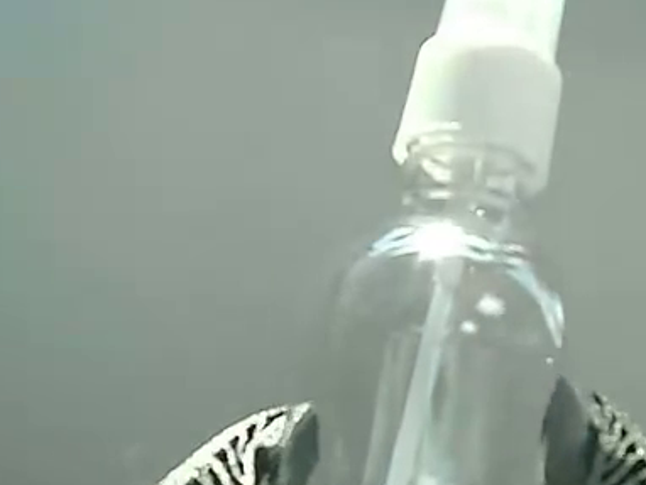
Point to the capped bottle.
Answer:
(448, 352)

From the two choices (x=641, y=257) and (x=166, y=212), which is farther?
(x=166, y=212)

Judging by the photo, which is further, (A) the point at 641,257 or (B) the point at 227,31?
(B) the point at 227,31

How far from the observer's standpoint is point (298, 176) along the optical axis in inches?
10.83

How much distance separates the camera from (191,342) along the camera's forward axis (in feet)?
0.95

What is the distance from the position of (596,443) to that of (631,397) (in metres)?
0.14

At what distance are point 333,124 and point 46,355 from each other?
14.1cm

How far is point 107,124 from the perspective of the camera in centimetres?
29.2

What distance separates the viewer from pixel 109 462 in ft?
0.98

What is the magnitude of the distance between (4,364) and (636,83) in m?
0.25

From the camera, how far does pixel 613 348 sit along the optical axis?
250 mm

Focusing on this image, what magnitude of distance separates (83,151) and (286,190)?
78 mm

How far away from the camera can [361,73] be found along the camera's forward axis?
26.7 centimetres

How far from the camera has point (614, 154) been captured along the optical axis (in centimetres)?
24.6

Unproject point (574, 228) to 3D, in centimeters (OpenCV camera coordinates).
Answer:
(8.5, -0.5, 25.1)

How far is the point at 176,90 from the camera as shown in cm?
28.5

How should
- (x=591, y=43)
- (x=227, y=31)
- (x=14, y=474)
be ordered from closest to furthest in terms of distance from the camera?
1. (x=591, y=43)
2. (x=227, y=31)
3. (x=14, y=474)

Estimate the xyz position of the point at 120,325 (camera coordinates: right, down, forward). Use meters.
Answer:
(-0.074, 0.031, 0.296)
